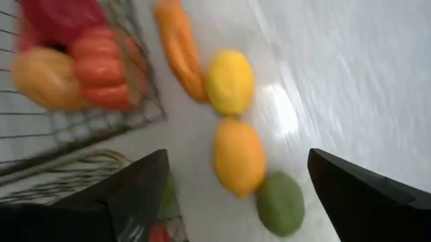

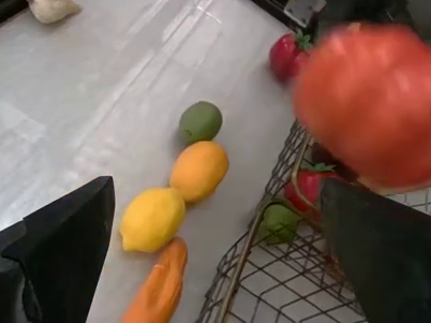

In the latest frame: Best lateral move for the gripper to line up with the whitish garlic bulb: left.
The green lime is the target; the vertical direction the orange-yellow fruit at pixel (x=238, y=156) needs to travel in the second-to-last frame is down.
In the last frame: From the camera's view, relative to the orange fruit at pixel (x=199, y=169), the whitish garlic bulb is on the left.
